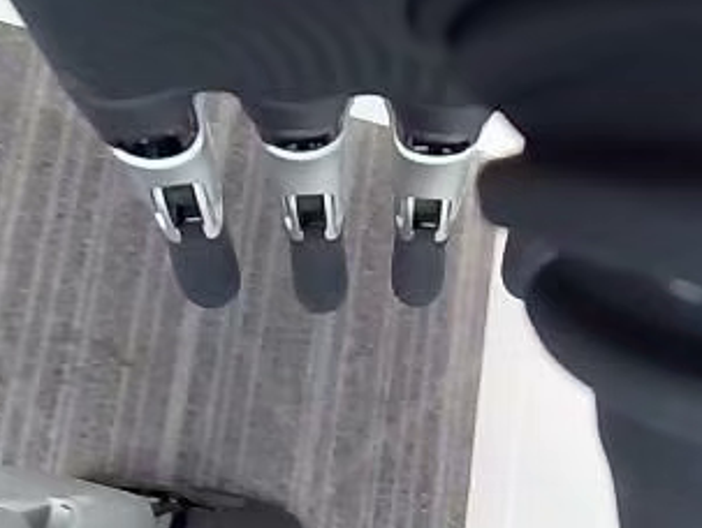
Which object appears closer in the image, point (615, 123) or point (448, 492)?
point (615, 123)

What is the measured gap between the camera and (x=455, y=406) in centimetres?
62.4

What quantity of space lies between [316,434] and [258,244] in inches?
6.84

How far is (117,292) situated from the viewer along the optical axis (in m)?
0.606

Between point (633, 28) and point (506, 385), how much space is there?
550 mm

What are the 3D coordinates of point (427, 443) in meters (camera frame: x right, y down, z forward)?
(0.069, 0.161, 0.613)

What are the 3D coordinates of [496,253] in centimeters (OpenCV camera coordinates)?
(14.1, -1.0, 66.2)

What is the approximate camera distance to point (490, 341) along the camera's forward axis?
0.628 meters

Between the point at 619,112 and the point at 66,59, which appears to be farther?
the point at 66,59

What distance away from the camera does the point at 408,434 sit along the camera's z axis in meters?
0.612

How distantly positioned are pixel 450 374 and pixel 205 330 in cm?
22.0

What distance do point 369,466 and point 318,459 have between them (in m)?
0.045

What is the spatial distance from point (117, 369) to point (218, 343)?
82mm

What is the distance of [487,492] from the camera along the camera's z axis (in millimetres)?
567

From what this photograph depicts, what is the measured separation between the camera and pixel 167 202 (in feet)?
0.520

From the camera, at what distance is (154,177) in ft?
0.488

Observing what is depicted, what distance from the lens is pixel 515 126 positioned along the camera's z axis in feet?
0.227

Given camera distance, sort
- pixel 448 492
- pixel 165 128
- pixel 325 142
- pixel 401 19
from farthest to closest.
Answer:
pixel 448 492, pixel 325 142, pixel 165 128, pixel 401 19

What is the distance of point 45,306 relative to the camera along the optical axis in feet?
1.954

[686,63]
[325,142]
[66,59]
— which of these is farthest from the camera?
[325,142]

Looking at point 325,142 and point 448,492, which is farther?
point 448,492

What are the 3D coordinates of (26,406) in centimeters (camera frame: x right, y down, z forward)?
(-25.4, 11.4, 57.6)
